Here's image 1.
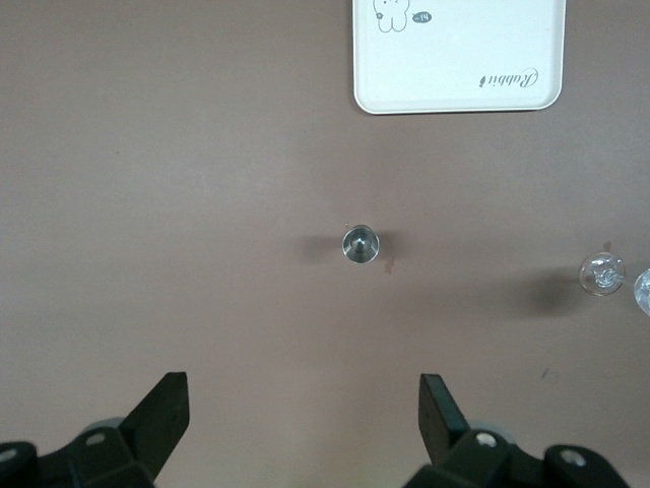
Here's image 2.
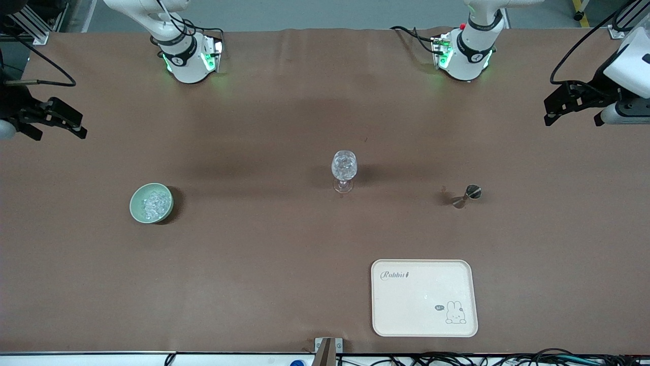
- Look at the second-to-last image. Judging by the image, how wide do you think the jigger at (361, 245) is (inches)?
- Probably around 2.0in.
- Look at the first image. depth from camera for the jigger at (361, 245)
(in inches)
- It's 20.3in away.
